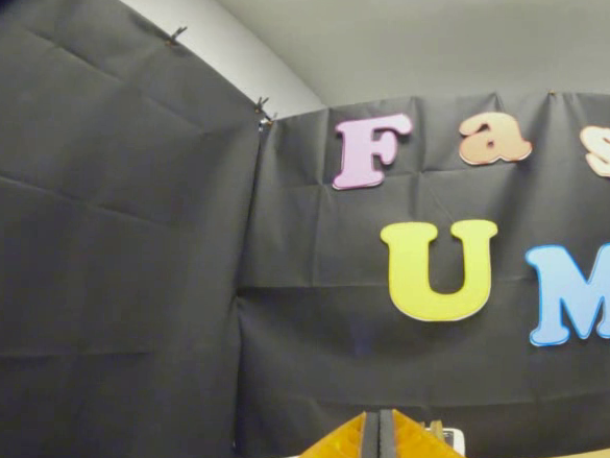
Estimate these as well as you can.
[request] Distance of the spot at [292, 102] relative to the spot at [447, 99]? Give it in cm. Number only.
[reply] 204.5
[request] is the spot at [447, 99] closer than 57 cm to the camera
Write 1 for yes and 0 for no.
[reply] 0
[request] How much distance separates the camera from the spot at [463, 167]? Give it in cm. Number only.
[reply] 100.0
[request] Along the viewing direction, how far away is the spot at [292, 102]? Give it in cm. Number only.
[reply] 293.7
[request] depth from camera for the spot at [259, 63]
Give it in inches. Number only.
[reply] 99.2
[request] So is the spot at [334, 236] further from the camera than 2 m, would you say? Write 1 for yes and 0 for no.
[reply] 0
